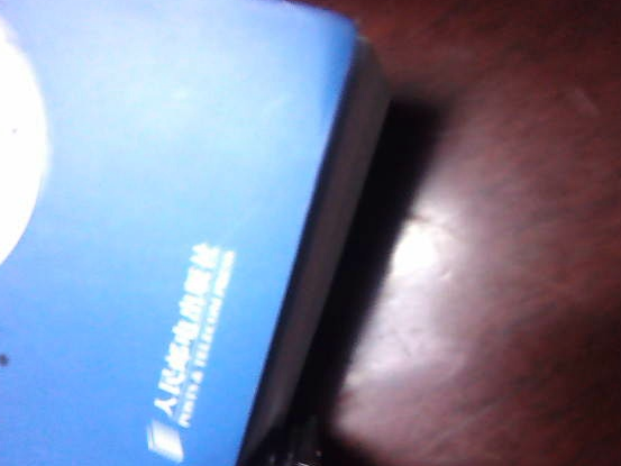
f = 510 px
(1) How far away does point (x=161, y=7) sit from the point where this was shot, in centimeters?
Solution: Looking through the camera, point (x=161, y=7) is about 7.1 cm away.
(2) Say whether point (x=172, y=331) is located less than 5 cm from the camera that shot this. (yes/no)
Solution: no
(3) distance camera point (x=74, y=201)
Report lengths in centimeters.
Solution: Point (x=74, y=201) is at a depth of 8.1 cm.
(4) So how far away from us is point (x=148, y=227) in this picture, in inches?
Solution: The depth of point (x=148, y=227) is 3.1 in.
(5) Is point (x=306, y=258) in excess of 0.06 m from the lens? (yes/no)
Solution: yes
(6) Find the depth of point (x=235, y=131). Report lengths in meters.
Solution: In camera coordinates, point (x=235, y=131) has a depth of 0.071 m.
